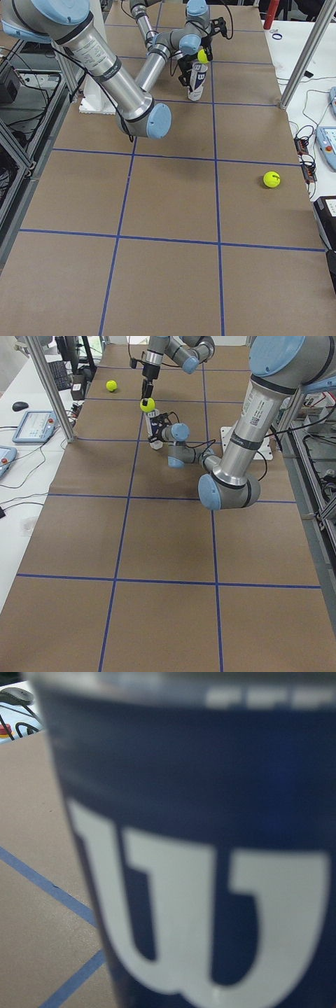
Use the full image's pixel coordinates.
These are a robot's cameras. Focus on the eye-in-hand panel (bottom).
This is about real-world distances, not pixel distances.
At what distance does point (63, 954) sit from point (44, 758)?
1.096 ft

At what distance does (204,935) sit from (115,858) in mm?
59

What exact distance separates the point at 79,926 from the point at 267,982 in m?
0.167

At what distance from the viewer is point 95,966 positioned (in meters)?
0.236

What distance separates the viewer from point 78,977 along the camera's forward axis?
230 millimetres

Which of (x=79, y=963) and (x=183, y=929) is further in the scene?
(x=79, y=963)

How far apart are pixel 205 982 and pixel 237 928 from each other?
0.090 feet

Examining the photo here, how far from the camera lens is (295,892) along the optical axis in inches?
5.56

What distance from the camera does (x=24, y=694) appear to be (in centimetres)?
100.7

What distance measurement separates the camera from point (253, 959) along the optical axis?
0.138 m

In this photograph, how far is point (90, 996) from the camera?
22.0 cm

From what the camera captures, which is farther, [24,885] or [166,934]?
[24,885]

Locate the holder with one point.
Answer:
(232,847)

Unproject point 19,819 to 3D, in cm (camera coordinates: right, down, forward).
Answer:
(-16.4, -2.2, 37.3)

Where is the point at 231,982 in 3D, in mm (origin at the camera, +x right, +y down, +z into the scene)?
(27, 61, 138)

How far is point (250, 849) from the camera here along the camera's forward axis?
140 mm

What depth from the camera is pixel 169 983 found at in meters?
0.143

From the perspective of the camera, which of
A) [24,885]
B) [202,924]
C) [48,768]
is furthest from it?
[48,768]
